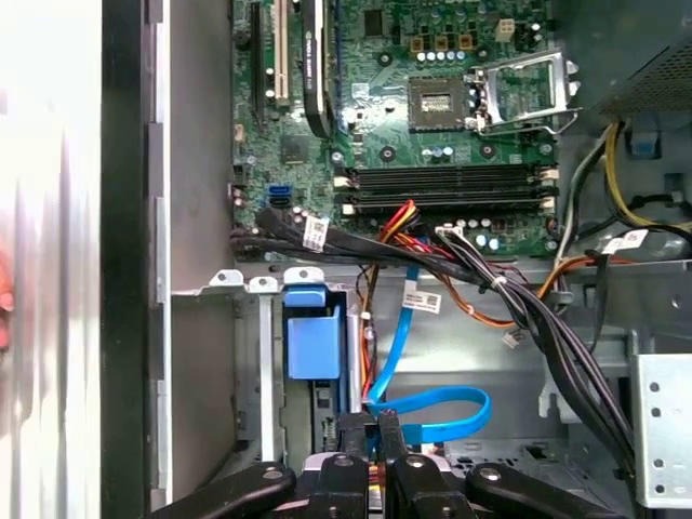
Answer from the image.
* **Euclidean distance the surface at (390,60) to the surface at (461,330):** 21.5 centimeters
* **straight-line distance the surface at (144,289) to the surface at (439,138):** 24.0 centimeters
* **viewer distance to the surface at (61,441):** 35.2 centimeters
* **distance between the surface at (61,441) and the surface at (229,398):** 15.9 centimeters
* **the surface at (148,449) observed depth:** 17.2 centimeters
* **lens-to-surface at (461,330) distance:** 33.3 centimeters
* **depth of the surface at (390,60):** 32.8 centimeters
